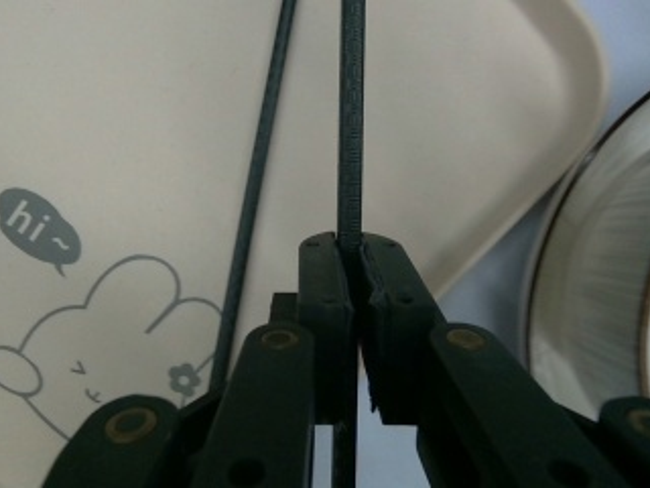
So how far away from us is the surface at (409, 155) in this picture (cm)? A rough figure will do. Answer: approx. 16 centimetres
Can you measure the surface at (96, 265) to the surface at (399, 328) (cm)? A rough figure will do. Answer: approx. 12 centimetres
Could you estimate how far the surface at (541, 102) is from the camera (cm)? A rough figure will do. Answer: approx. 16 centimetres
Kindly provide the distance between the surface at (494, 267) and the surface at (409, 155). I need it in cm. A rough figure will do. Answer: approx. 5 centimetres
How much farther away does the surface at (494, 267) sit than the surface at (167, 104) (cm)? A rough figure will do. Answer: approx. 2 centimetres
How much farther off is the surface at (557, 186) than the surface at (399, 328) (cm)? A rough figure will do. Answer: approx. 9 centimetres
